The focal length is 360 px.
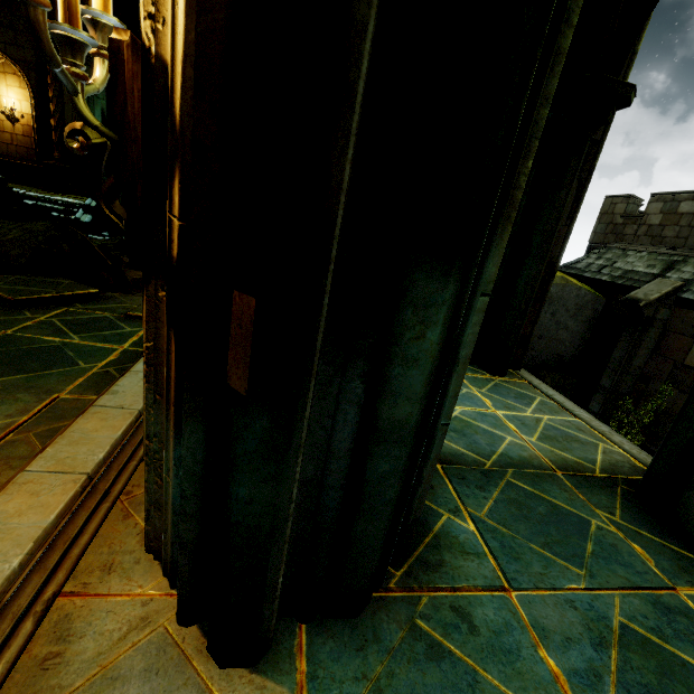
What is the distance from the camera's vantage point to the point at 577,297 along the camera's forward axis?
13.6 metres

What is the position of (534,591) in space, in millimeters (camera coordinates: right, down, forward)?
(927, 1208, 1749)

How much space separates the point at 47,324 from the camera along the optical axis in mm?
4333

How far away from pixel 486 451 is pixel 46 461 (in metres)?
2.88

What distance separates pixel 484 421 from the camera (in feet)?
11.2

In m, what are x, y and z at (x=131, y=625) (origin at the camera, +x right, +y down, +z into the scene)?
(-0.79, 1.03, 1.32)

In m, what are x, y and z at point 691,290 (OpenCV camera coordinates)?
(10.47, -1.71, 10.83)

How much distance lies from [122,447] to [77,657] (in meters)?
1.07

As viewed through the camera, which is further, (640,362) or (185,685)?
(640,362)

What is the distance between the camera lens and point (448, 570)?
1.77 metres

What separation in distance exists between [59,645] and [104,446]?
3.13ft

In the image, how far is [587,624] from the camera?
1637 millimetres

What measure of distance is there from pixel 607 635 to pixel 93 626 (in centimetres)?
214

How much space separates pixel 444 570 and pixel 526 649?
1.38 ft

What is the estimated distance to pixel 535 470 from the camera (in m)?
2.77

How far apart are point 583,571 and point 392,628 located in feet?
3.87

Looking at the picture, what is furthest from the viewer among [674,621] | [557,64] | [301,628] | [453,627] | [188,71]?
[674,621]

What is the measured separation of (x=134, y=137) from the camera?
103 centimetres

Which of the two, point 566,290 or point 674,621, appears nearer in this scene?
point 674,621

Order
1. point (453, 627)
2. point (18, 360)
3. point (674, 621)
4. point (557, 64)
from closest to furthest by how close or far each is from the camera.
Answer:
point (557, 64) → point (453, 627) → point (674, 621) → point (18, 360)

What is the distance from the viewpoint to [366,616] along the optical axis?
1497mm

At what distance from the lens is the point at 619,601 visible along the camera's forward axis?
1781mm
